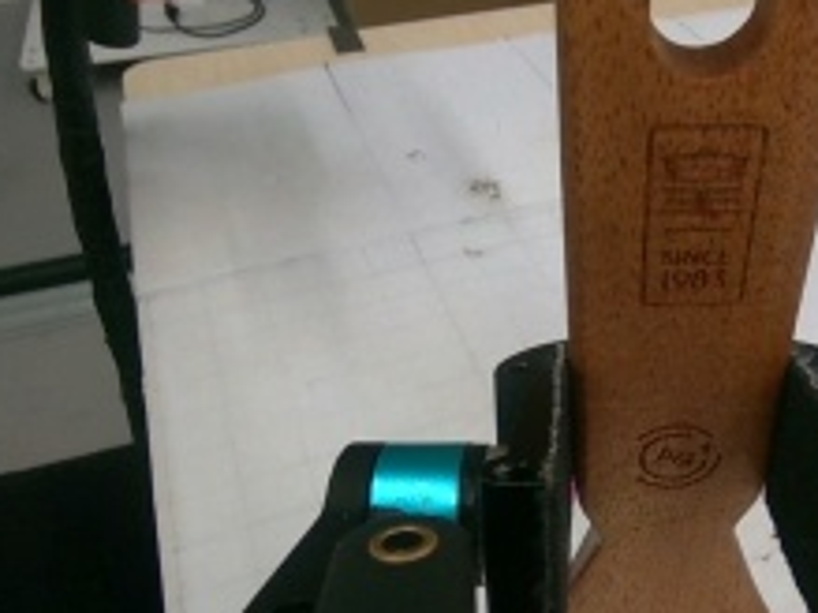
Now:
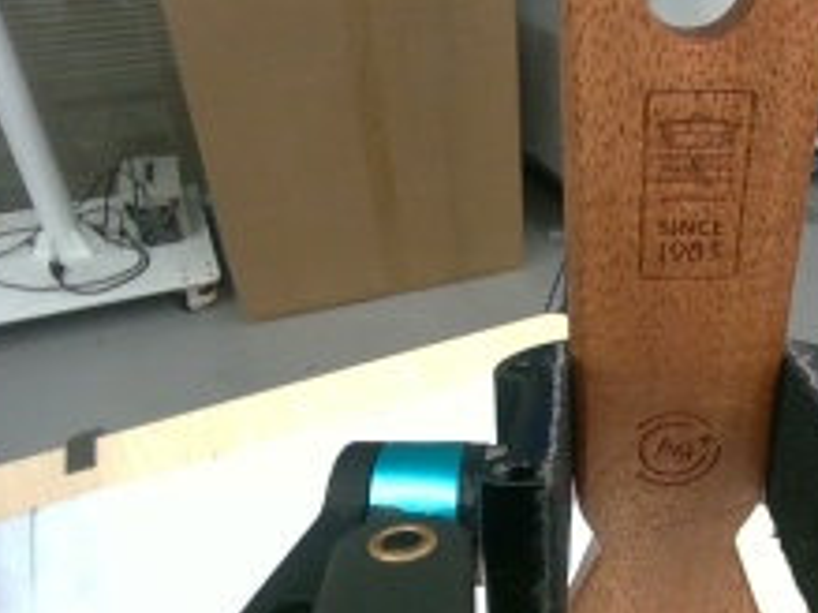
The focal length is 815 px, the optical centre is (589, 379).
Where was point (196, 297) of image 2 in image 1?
hidden
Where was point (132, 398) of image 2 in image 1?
hidden
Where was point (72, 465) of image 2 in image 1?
[345, 44]
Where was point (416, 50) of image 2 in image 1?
out of view
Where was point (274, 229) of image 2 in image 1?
out of view
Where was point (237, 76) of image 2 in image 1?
out of view
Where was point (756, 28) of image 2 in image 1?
moved
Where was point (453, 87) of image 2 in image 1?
out of view
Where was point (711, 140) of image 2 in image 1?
moved
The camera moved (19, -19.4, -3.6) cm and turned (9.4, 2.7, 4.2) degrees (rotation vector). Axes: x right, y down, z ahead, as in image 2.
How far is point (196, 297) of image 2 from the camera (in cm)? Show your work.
Same point in image 1: hidden, so can't triangulate
Depth ≈ 196.0 cm
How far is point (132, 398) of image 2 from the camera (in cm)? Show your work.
Same point in image 1: hidden, so can't triangulate
Depth ≈ 168.9 cm
